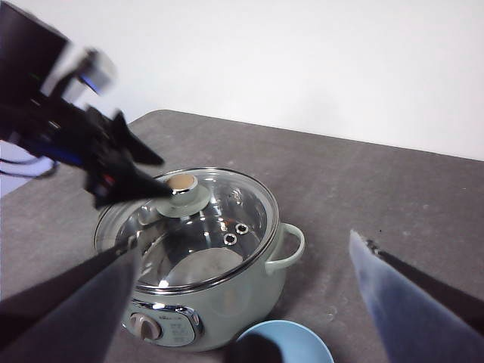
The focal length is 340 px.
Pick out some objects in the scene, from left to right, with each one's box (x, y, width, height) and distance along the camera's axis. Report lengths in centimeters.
glass pot lid: [94, 168, 184, 123], 54.0 cm
electric cooking pot: [94, 168, 211, 184], 54.3 cm
light blue bowl: [238, 320, 96, 43], 40.8 cm

